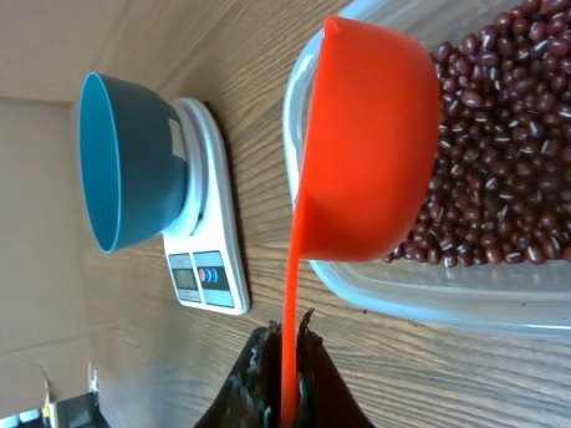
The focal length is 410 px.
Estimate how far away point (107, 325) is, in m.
0.891
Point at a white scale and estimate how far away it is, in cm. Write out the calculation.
Position in the image: (200, 235)
Endpoints: (179, 98), (212, 310)
Span in pixels = sqrt((212 - 179)^2 + (310 - 98)^2) = 215 px
Actual span ≈ 21.1 cm
Depth = focal length * actual span / span in pixels = 410 * 21.1 / 215 = 40.2 cm
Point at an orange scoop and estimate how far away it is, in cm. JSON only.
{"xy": [375, 105], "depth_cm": 9.4}
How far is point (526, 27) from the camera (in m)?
0.139
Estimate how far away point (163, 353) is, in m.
0.590
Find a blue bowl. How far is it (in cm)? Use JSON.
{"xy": [133, 173], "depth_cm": 31.6}
